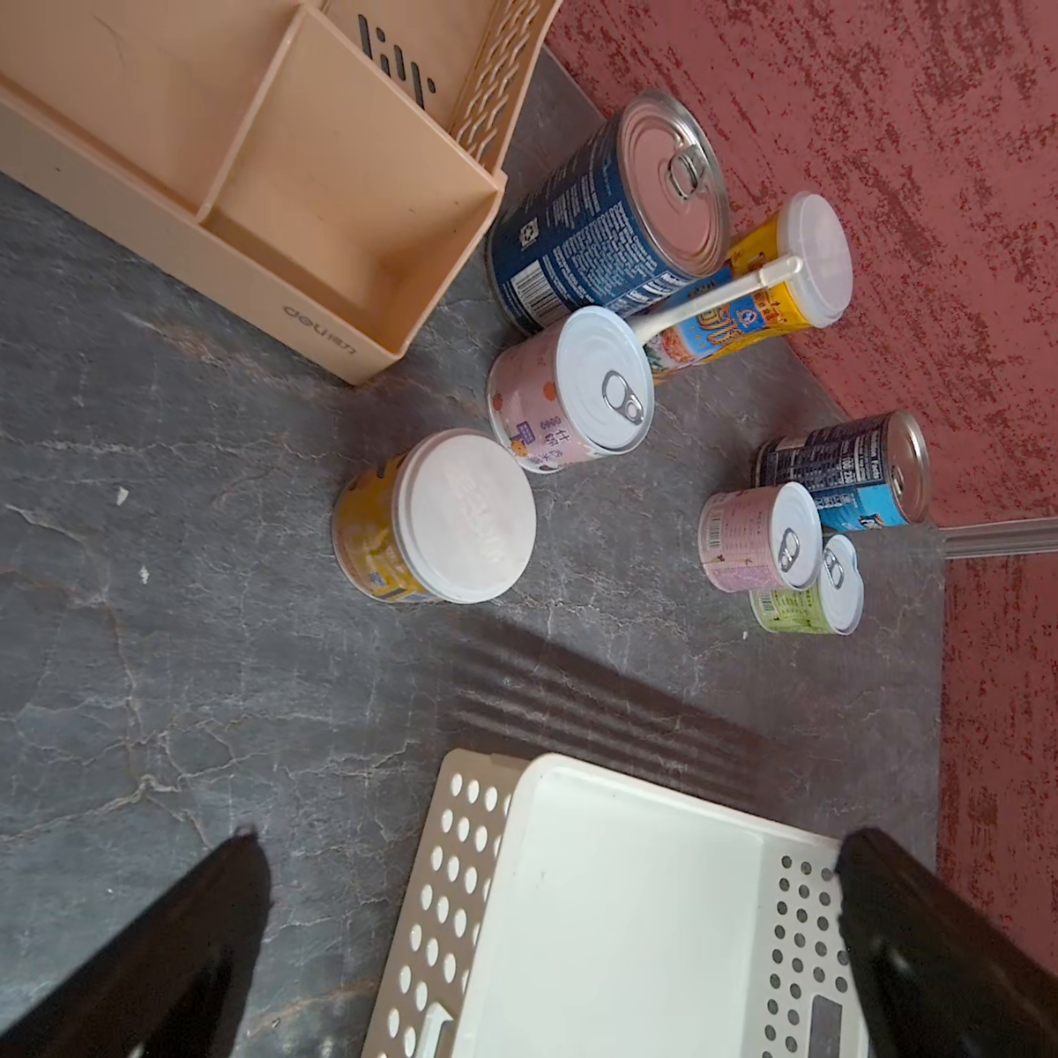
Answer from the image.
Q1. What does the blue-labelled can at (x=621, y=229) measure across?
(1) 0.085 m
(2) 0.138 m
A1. 1

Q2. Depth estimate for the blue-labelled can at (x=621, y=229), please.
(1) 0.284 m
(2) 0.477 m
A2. 1

